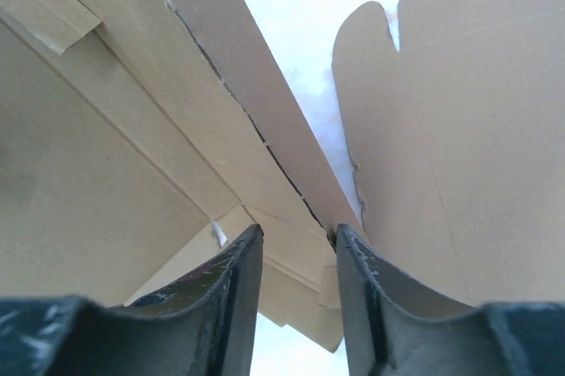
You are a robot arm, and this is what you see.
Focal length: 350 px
[INFO] the cardboard at <506, 190> L/R: Right.
[INFO] gripper advance to level with the cardboard at <506, 190>: 8.0 centimeters.
